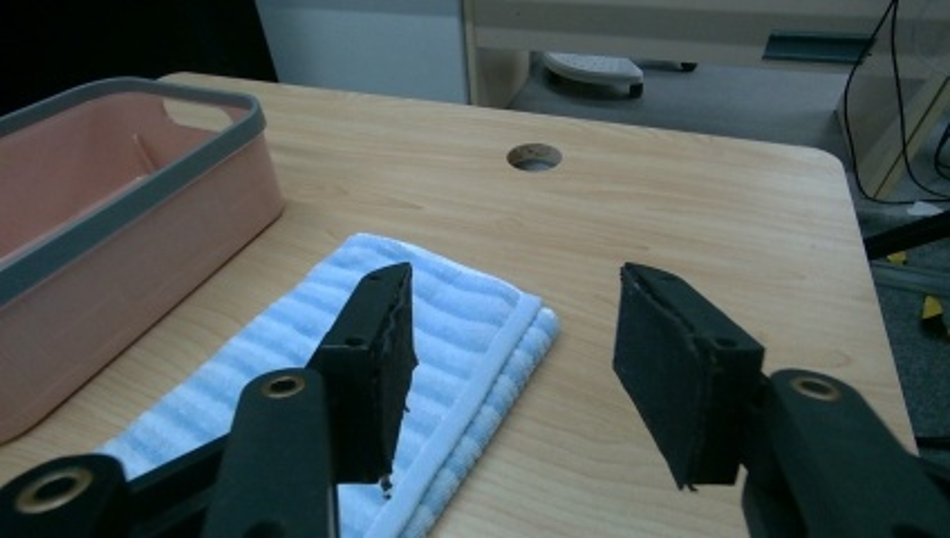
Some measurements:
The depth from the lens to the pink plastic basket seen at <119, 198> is 0.266 meters.
